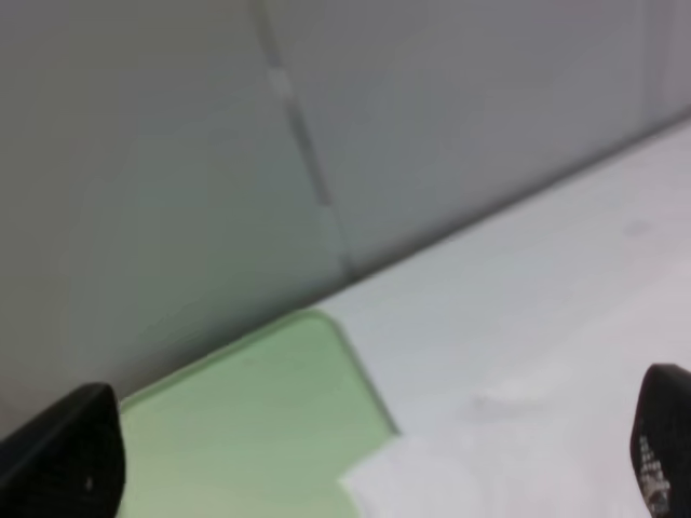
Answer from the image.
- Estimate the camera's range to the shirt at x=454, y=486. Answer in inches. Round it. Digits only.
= 17
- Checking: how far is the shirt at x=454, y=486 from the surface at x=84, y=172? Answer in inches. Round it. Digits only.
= 13
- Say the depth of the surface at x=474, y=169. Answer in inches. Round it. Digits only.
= 23
